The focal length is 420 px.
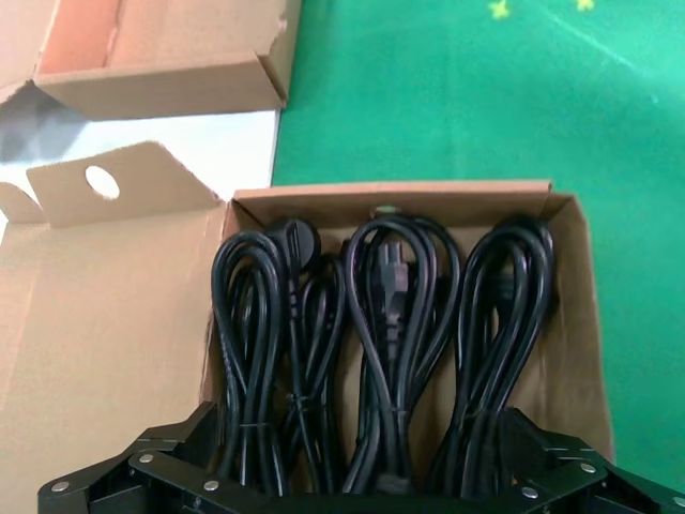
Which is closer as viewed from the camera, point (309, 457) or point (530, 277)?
point (530, 277)

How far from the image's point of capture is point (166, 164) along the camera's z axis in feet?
0.774

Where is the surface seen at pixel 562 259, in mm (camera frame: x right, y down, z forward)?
(115, 3, 216)

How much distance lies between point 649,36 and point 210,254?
30.0 centimetres

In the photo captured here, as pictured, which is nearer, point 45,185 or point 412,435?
point 412,435

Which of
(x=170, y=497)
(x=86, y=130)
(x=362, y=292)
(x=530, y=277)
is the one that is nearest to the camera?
(x=170, y=497)

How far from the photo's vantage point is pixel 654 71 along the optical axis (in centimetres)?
25.2

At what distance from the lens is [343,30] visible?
310mm

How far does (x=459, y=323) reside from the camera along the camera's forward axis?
22.3cm

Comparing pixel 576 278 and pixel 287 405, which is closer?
pixel 576 278

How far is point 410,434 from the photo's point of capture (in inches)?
8.87

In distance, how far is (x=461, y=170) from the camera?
265 millimetres

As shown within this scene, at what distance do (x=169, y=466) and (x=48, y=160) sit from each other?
1.058 feet

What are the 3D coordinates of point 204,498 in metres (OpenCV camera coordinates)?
(-0.028, 0.050, 0.086)

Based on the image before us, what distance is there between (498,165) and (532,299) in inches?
3.90

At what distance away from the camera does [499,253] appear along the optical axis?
0.216 metres

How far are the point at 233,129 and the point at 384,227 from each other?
5.76 inches

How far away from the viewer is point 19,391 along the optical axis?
26.9 centimetres

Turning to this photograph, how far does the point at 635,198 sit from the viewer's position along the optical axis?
236mm

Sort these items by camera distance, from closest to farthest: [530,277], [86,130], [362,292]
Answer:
[530,277] < [362,292] < [86,130]

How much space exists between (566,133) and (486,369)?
0.509 ft

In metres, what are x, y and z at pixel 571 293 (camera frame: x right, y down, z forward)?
(0.115, 0.020, 0.208)

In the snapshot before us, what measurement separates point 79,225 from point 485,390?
0.916 feet
